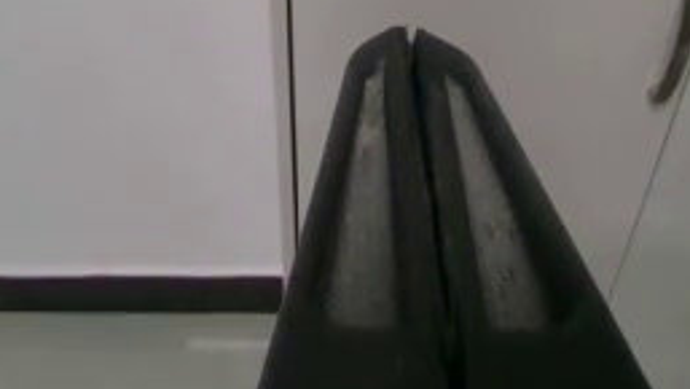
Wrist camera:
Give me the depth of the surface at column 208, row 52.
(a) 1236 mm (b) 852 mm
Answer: b
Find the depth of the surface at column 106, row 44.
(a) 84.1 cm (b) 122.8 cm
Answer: a
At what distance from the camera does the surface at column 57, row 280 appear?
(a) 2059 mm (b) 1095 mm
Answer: b
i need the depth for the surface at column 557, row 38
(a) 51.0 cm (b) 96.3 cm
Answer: a
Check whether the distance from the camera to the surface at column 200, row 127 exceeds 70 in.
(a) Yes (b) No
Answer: b
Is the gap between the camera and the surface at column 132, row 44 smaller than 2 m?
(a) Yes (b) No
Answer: a
